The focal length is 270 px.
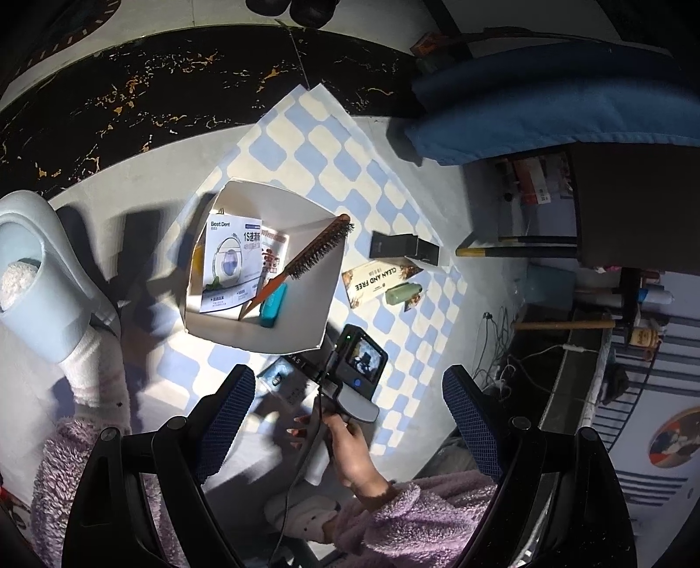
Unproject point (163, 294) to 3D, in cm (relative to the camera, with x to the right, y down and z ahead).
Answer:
(-26.0, -0.2, 31.3)

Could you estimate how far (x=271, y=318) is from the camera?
0.402 m

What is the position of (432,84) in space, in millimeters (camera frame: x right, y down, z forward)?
(193, -489, 459)

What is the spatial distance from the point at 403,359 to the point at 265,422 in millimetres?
369

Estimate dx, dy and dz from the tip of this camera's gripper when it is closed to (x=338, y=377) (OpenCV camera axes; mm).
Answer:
(-13, 72, 209)

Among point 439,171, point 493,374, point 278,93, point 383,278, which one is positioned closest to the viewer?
point 278,93

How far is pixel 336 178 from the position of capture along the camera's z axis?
1.570 feet

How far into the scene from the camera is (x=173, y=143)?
0.287 m

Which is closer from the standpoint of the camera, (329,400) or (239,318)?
(329,400)

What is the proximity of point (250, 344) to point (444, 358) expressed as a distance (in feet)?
2.203

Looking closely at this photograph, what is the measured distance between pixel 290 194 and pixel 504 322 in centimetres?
119.8

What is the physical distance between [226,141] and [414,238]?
1.173 ft

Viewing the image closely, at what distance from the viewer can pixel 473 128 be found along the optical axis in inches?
15.79

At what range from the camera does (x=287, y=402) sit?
45.7cm

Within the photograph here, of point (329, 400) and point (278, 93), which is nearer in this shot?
point (329, 400)

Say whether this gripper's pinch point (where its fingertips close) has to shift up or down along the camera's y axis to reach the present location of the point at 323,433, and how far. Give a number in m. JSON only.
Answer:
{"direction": "down", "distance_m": 0.147}

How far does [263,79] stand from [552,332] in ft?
5.137

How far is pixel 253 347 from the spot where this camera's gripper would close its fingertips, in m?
0.171

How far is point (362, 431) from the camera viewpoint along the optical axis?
1.946ft

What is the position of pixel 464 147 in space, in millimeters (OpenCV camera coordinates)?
(239, -308, 459)

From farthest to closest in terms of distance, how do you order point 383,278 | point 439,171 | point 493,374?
1. point 493,374
2. point 439,171
3. point 383,278

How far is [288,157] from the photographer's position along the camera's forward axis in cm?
41.1

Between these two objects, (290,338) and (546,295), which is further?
(546,295)

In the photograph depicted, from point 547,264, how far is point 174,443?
1.832 m

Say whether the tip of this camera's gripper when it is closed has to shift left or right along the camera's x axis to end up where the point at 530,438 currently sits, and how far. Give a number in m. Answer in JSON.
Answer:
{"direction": "right", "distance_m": 0.059}

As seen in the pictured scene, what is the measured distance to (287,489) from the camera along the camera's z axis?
1.524 feet

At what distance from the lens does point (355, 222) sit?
1.697ft
